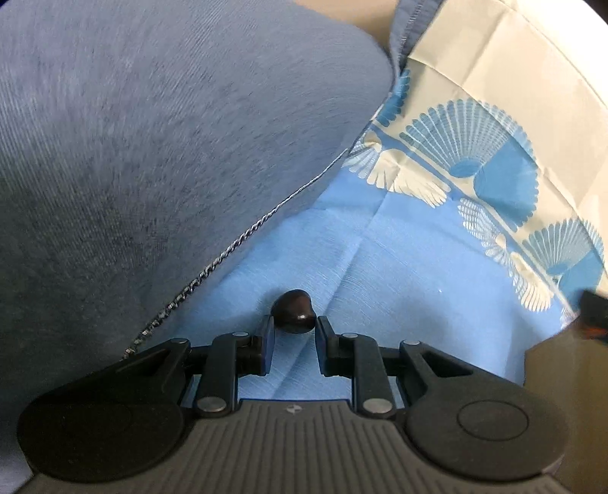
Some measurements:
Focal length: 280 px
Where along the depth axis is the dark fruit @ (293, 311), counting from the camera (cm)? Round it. The depth is 15cm.
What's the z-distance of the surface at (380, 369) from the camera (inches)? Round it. Maybe 3in.
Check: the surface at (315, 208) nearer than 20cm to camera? Nope
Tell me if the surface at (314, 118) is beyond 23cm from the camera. Nope
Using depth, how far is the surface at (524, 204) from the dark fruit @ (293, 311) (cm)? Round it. approx 48cm
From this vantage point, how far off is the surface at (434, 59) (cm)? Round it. I'd estimate 33cm.
